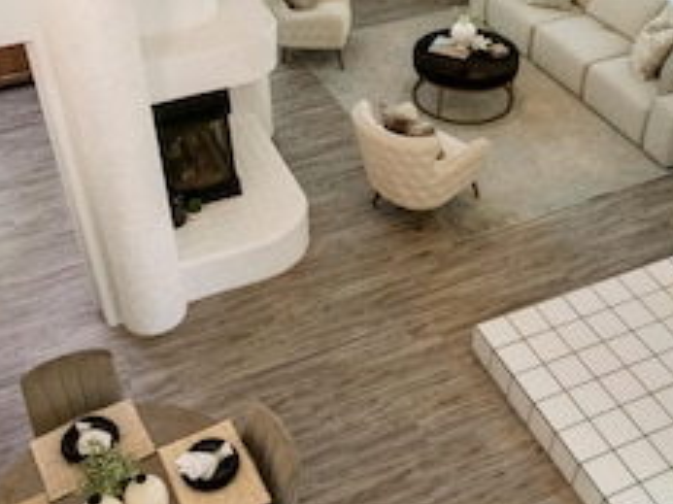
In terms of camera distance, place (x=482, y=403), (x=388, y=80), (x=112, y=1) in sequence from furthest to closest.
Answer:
(x=388, y=80)
(x=482, y=403)
(x=112, y=1)

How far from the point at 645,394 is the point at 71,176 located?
360 cm

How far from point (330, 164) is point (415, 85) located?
1419mm

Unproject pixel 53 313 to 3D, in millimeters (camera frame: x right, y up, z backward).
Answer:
(-1888, -394, -5808)

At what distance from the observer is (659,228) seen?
20.8 ft

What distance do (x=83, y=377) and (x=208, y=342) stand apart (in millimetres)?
1271

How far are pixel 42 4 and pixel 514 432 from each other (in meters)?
3.50

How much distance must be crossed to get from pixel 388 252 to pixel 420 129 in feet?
3.08

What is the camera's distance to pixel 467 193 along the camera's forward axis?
21.9 feet

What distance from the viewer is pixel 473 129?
7390 millimetres

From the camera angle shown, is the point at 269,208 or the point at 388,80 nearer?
the point at 269,208

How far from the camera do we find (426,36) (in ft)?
26.6

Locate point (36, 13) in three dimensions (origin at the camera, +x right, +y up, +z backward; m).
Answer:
(-1.57, 1.26, -4.44)

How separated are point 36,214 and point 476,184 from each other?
11.1 feet

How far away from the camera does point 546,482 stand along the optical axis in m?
4.82

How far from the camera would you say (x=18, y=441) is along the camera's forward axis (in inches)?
200

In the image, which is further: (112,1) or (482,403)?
(482,403)

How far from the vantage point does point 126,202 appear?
4.98 metres

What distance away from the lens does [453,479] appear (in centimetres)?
484

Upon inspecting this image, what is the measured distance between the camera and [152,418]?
4310 mm

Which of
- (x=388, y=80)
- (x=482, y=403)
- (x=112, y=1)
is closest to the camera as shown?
(x=112, y=1)

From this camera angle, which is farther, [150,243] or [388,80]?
[388,80]

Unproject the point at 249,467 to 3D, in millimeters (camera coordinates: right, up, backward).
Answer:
(-401, -978, -4029)
